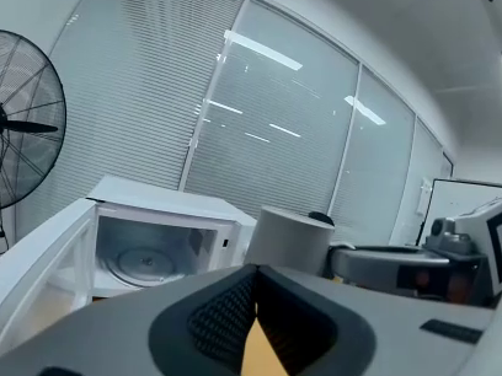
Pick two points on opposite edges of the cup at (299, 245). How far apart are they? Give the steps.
True size ≈ 7.2 cm
Opposite edges: (252, 233), (326, 252)
Apparent size = sqrt((326 - 252)^2 + (252 - 233)^2) = 76 px
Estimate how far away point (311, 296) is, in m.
0.07
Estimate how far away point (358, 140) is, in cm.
143.3
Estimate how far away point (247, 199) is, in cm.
115.8
